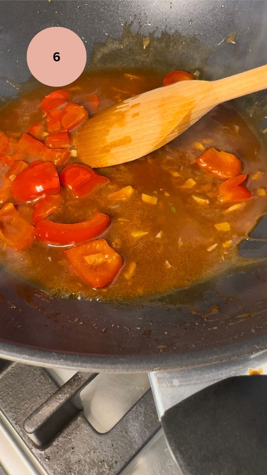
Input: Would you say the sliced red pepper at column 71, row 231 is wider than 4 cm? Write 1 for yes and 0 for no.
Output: 0
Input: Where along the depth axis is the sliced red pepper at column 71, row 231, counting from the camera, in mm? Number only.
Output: 416
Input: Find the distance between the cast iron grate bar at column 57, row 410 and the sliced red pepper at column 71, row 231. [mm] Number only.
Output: 140
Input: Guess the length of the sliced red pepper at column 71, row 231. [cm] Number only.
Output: 6.0
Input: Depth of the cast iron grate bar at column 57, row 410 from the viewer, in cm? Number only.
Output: 34.6
